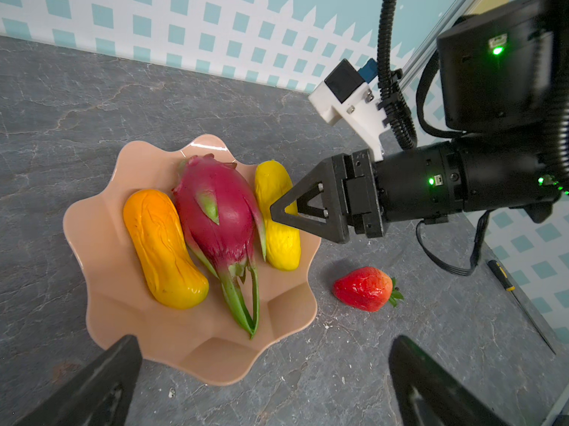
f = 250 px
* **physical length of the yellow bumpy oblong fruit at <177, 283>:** 11.7cm.
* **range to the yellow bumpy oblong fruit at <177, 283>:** 23.1cm.
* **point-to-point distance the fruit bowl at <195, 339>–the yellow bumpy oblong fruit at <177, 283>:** 5.0cm.
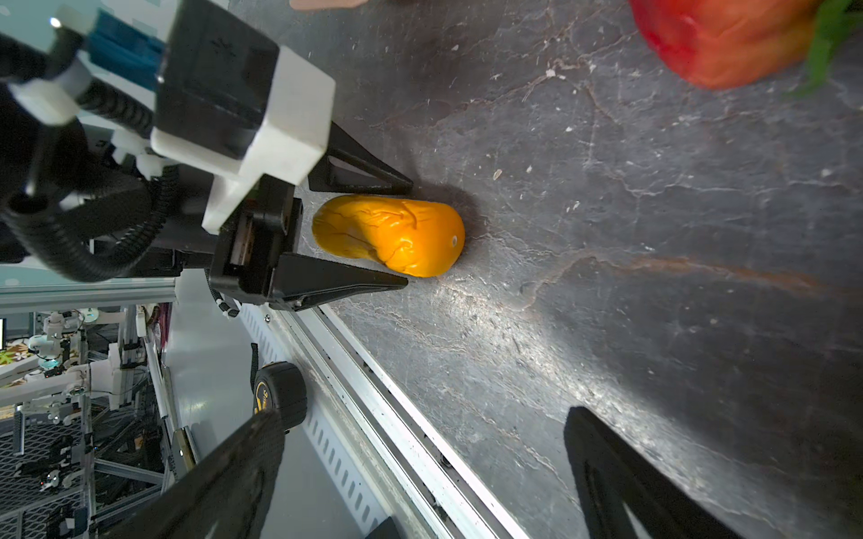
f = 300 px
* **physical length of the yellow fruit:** 10.1cm.
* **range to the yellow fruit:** 17.2cm.
